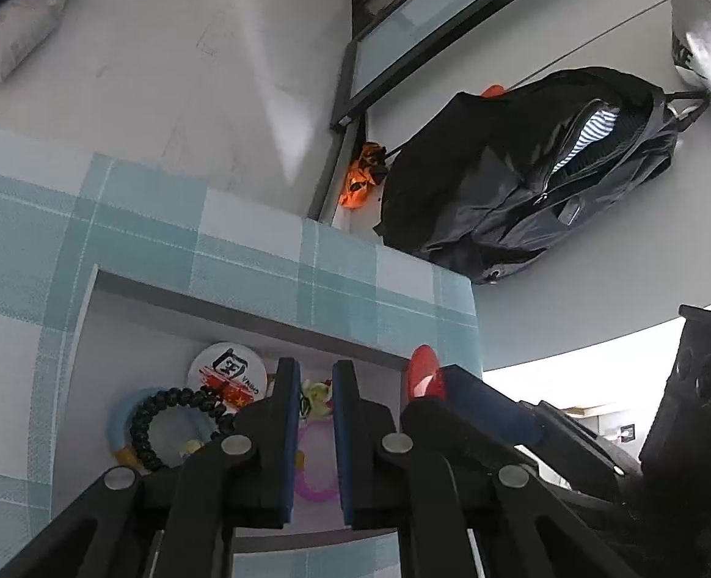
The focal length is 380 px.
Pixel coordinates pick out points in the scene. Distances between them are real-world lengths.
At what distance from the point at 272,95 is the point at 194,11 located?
386 mm

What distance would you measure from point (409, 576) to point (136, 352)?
6.16 inches

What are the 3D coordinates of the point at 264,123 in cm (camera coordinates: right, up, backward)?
(-22.1, 41.6, -85.8)

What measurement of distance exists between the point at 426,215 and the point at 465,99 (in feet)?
0.74

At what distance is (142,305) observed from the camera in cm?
13.3

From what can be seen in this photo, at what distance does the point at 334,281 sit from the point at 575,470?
19.2cm

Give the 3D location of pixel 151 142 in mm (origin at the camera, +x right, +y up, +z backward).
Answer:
(-403, 297, -634)

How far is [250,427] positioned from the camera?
86 millimetres

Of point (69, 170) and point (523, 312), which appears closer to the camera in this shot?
point (69, 170)

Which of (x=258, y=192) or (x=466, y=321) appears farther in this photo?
(x=258, y=192)

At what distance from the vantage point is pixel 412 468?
72 mm

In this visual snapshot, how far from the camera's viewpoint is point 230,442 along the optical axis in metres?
0.08

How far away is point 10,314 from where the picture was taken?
116 millimetres

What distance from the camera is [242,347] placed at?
18.3cm

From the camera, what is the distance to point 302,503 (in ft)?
0.62

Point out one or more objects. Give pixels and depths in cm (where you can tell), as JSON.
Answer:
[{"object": "pink ring", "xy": [313, 481]}, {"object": "black backpack", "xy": [526, 182], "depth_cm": 39.8}, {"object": "grey tray", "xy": [93, 346], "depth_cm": 14.1}, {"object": "light blue ring", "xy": [120, 423]}, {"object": "white badge", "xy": [225, 367], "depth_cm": 17.7}, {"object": "teal checked tablecloth", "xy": [7, 261], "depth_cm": 11.9}]

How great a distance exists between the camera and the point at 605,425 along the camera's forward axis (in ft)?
4.92

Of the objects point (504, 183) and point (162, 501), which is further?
point (504, 183)
